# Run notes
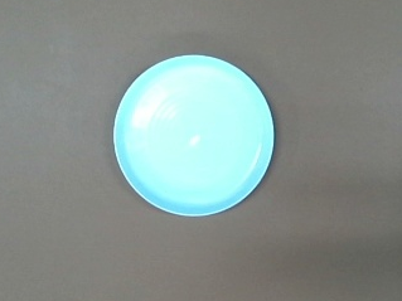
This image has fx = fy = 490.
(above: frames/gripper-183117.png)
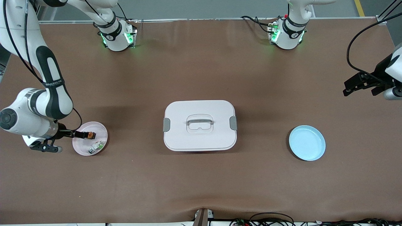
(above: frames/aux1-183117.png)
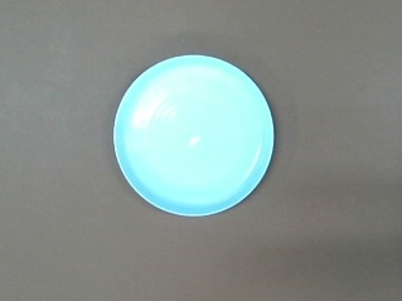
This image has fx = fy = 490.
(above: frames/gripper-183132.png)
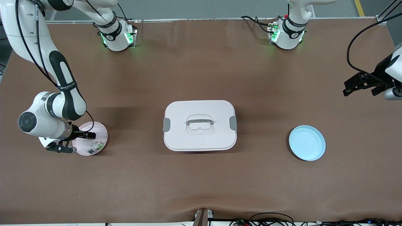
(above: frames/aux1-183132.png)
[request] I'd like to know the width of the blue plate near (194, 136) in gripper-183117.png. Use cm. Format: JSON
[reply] {"value_cm": 18.7}
